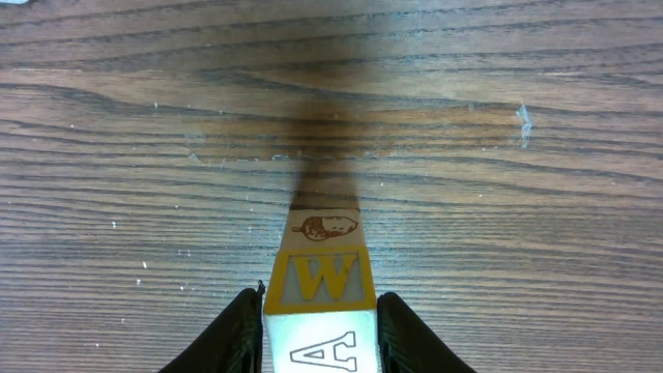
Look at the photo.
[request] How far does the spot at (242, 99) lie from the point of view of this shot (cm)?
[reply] 12.4 centimetres
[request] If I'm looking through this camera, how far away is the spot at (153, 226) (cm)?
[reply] 14.5 centimetres
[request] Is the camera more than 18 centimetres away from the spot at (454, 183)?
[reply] No
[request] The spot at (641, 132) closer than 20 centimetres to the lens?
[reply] Yes
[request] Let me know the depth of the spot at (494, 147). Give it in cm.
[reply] 13.0 centimetres
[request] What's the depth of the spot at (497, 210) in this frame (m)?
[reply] 0.141 metres
